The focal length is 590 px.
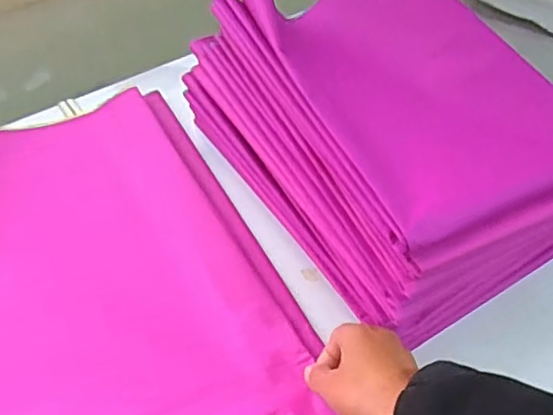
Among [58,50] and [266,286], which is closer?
[266,286]

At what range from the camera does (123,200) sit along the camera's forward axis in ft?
1.968

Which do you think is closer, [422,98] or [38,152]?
[422,98]

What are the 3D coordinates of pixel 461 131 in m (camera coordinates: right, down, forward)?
(0.170, -0.069, 0.517)

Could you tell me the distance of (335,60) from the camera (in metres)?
0.598

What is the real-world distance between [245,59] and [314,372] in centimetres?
28.7

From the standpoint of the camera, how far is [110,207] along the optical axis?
1.950 ft

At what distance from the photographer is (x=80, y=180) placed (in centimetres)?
60.7

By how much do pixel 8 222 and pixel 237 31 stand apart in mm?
265

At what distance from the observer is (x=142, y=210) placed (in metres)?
0.595

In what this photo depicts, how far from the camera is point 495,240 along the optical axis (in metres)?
0.467

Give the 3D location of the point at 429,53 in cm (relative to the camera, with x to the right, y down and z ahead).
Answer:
(14.7, -14.8, 54.3)

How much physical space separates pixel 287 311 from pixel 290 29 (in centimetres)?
29.6

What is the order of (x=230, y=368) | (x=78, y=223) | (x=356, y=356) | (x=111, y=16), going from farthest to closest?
(x=111, y=16), (x=78, y=223), (x=230, y=368), (x=356, y=356)

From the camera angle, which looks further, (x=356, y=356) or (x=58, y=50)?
(x=58, y=50)

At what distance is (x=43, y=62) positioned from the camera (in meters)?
0.742

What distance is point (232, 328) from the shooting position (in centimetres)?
52.8

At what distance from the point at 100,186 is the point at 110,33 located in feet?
0.796

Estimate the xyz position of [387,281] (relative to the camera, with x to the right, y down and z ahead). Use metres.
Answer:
(0.084, 0.056, 0.435)

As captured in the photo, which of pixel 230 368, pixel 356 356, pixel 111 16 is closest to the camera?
pixel 356 356

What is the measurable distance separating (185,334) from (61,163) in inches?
8.61

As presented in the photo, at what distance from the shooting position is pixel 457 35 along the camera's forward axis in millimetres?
534

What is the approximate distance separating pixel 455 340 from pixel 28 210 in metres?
0.415
